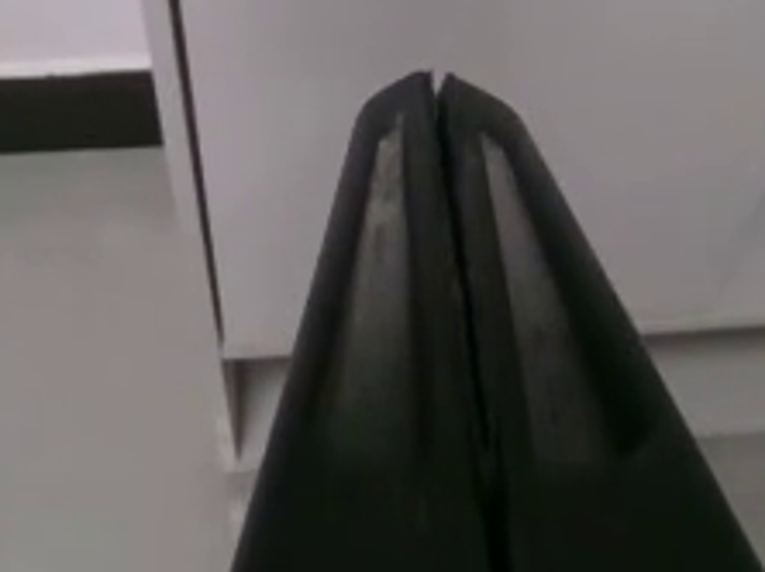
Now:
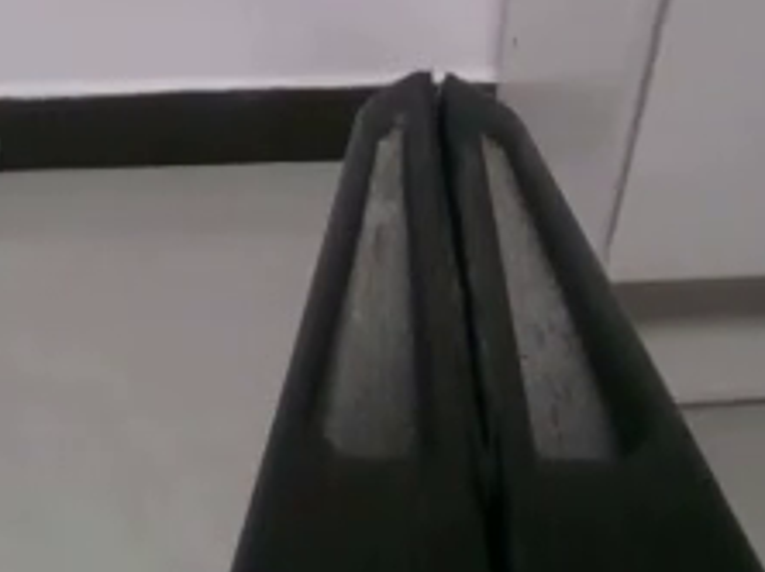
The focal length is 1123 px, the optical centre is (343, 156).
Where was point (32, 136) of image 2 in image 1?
out of view
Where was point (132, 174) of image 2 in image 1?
out of view
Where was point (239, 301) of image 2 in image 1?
out of view
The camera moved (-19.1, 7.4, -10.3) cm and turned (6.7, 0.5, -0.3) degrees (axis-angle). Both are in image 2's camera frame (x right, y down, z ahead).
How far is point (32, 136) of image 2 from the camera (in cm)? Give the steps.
In image 1: out of view, so can't triangulate
Depth by eye ≈ 75.1 cm
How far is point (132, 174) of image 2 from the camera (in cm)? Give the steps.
In image 1: out of view, so can't triangulate
Depth by eye ≈ 78.0 cm
